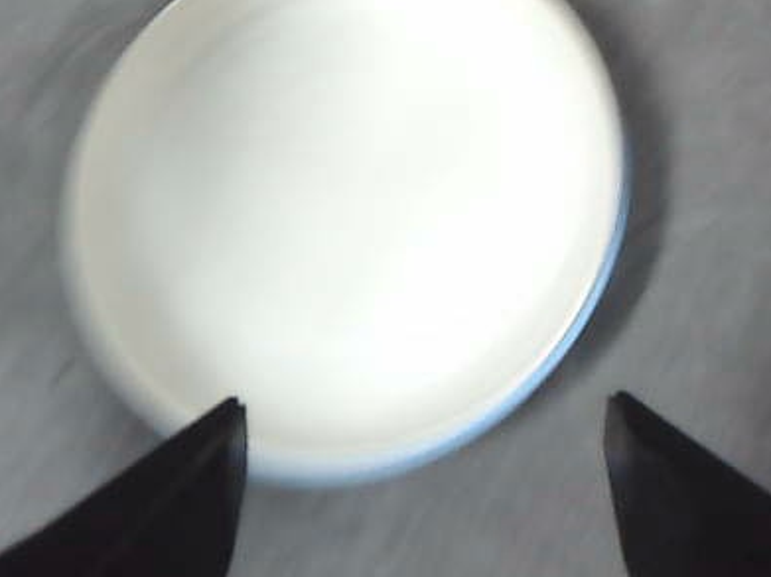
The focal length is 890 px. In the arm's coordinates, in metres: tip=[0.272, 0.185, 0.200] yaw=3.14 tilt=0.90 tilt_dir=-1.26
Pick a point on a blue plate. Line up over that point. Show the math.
Blue plate: pixel (602, 268)
Where the gripper would land: (626, 555)
Error right in the image ≈ 0.005 m (measured parallel to the ground, though from here the point appears left of the landing spot)
Error up in the image ≈ 0.080 m
Image right, in the arm's axes = (cos(yaw), sin(yaw)) = (cos(3.14), sin(3.14)) = (-1.000, 0.002)
Image up, in the arm's axes = (-sin(yaw), cos(yaw)) = (-0.002, -1.000)
Move = error right · image right + error up · image up = 0.005 · (-1.000, 0.002) + 0.080 · (-0.002, -1.000) = (-0.005, -0.080) m
Target = tip + move = (0.272, 0.185) + (-0.005, -0.080) = (0.267, 0.105) m
Length of the move = √((-0.005)² + (-0.080)²) = 0.080 m
Lined up already (within 0.02 m)? 0.080 ≥ 0.02, so no
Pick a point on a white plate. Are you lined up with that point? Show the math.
White plate: pixel (350, 195)
Where the gripper would land: (626, 555)
Error right in the image ≈ -0.088 m
Error up in the image ≈ 0.127 m
Image right, in the arm's axes = (cos(yaw), sin(yaw)) = (cos(3.14), sin(3.14)) = (-1.000, 0.002)
Image up, in the arm's axes = (-sin(yaw), cos(yaw)) = (-0.002, -1.000)
Move = error right · image right + error up · image up = -0.088 · (-1.000, 0.002) + 0.127 · (-0.002, -1.000) = (0.088, -0.127) m
Target = tip + move = (0.272, 0.185) + (0.088, -0.127) = (0.360, 0.058) m
Length of the move = √(0.088² + (-0.127)²) = 0.155 m
Lined up (within 0.02 m)? 0.155 ≥ 0.02, so no
